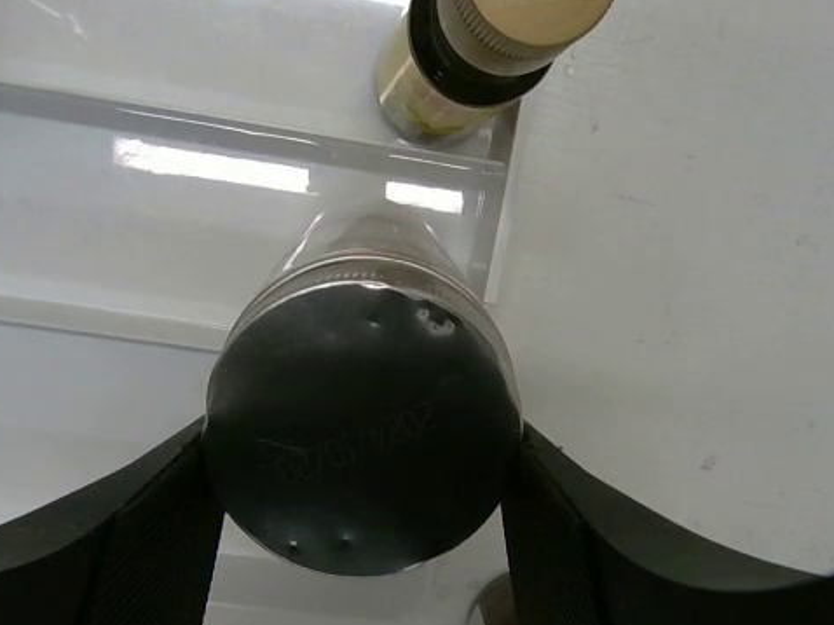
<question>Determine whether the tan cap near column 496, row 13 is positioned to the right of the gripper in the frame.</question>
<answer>yes</answer>
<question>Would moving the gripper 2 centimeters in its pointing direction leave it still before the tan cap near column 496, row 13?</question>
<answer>yes</answer>
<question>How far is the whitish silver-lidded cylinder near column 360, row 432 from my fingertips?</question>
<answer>Looks like 3.2 centimeters.</answer>
